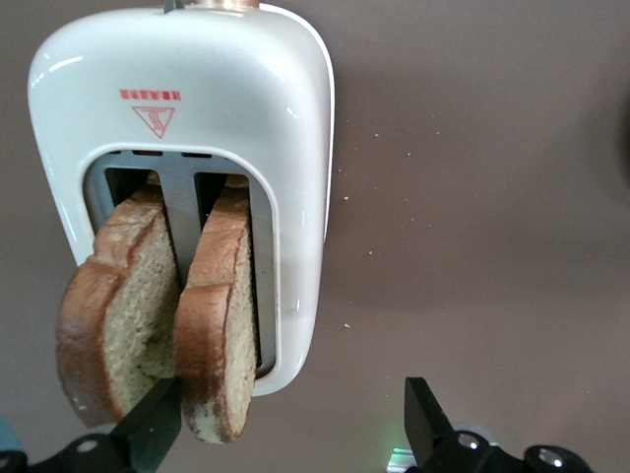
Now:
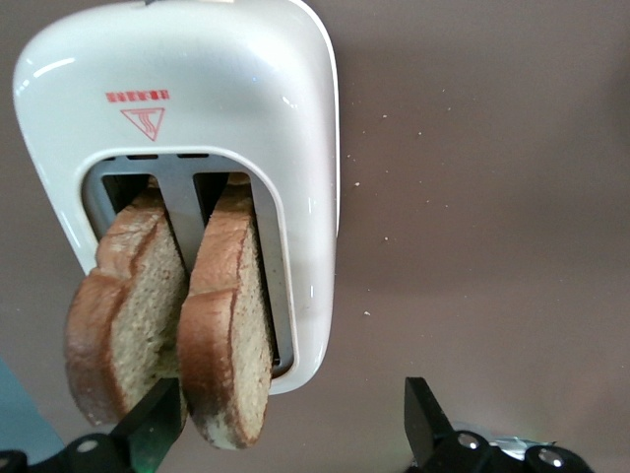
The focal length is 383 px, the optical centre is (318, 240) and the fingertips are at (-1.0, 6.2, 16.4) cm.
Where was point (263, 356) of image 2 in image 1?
[249, 355]
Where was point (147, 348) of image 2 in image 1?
[135, 337]
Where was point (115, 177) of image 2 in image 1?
[116, 171]
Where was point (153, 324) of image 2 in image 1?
[143, 315]
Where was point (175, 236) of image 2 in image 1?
[171, 231]
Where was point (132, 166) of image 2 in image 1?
[136, 160]
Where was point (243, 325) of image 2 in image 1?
[235, 320]
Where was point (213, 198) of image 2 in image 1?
[211, 198]
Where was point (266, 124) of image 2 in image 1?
[269, 131]
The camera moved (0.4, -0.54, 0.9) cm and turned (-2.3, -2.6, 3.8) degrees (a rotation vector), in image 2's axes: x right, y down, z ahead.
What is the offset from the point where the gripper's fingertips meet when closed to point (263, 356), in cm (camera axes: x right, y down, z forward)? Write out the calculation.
In image 1: (249, 355)
Lens distortion: small
Without the rotation = (249, 355) rotated by (2.3, 2.6, -3.8) degrees = (275, 341)
Parallax in y = 341 − 356 = -15 px
Pixels from centre = 341 − 240 = 101 px
Depth = (focal length × move down − pixels from centre × move ahead) / parallax = (383 × (-0.54) − 101 × 0.9) / (-15) = (-206.82 − 90.9) / (-15) = -297.72 / (-15) = 19.8 cm
Right of the camera = (x − centre x) × depth / focal length = (263 − 318) × 19.8 / 383 = -2.8 cm
Down from the camera = (y − centre y) × depth / focal length = (356 − 240) × 19.8 / 383 = 6.0 cm
Offset = (right, down, depth) − fingertips = (-2.8, 6.0, 19.8) − (-1.0, 6.2, 16.4) = (-1.8, -0.2, 3.4) cm
Would closing now pinch that exact spot? no
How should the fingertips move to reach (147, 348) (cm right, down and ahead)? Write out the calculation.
In image 1: (135, 337)
Lens distortion: small
Without the rotation = (135, 337) rotated by (2.3, 2.6, -3.8) degrees = (164, 330)
Parallax in y = 330 − 348 = -18 px
Pixels from centre = 330 − 240 = 90 px
Depth = (focal length × move down − pixels from centre × move ahead) / parallax = (383 × (-0.54) − 90 × 0.9) / (-18) = (-206.82 − 81) / (-18) = -287.82 / (-18) = 16.0 cm
Right of the camera = (x − centre x) × depth / focal length = (147 − 318) × 16.0 / 383 = -7.1 cm
Down from the camera = (y − centre y) × depth / focal length = (348 − 240) × 16.0 / 383 = 4.5 cm
Offset = (right, down, depth) − fingertips = (-7.1, 4.5, 16.0) − (-1.0, 6.2, 16.4) = (-6.1, -1.7, -0.4) cm
Would closing now pinch that exact spot? no
